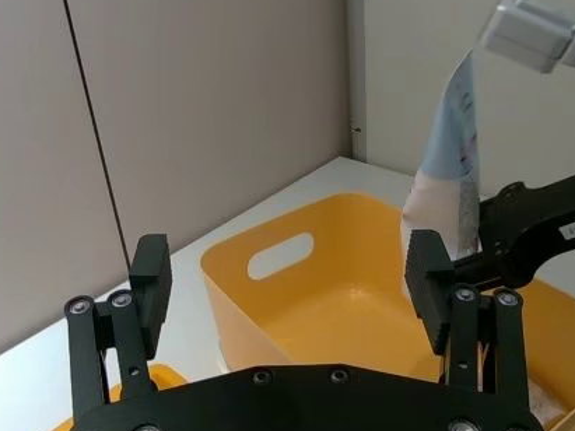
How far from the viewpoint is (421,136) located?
0.806 metres

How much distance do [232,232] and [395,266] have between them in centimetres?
26.5

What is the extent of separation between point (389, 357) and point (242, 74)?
38.3 centimetres

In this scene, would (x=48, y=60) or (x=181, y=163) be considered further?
(x=181, y=163)

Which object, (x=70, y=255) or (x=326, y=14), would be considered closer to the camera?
(x=70, y=255)

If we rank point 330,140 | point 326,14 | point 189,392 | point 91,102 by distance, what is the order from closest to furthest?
point 189,392
point 91,102
point 326,14
point 330,140

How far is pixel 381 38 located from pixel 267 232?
389 mm

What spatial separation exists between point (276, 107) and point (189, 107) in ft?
0.528

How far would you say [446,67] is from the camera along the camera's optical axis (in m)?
0.725

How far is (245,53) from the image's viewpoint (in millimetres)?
683

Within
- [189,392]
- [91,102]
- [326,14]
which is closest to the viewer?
[189,392]

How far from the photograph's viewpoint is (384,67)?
2.595ft

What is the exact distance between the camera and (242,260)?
522 millimetres

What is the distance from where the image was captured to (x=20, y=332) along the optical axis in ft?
1.895

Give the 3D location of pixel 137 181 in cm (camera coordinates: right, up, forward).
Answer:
(-17.2, 4.0, 62.5)

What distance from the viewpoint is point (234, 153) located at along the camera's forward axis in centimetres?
73.8

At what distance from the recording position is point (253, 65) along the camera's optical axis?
70.2cm

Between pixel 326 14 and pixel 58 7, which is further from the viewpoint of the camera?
pixel 326 14

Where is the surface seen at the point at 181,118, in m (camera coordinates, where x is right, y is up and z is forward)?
(-0.125, 0.115, 0.640)

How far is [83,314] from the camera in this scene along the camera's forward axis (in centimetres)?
14.8

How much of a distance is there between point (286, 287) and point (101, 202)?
22.1 cm

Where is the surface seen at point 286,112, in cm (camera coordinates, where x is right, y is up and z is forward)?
(-0.2, 14.9, 79.2)

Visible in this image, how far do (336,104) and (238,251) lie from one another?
0.444m
